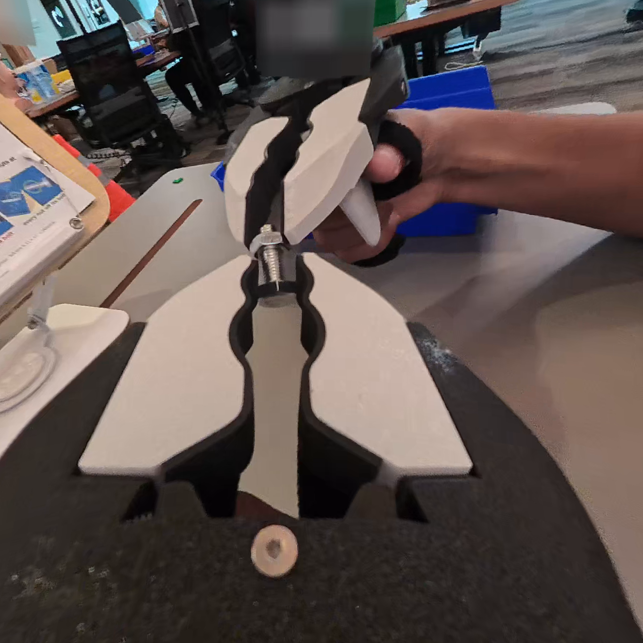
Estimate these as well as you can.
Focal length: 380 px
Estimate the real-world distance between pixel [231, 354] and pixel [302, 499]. 0.198 meters
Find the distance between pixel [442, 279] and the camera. 0.362 meters
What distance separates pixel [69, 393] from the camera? 0.072 meters
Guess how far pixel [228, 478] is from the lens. 0.076 meters
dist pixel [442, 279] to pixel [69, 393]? 0.335 meters
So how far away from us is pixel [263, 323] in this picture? 0.373 meters
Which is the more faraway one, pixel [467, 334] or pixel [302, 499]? pixel [467, 334]
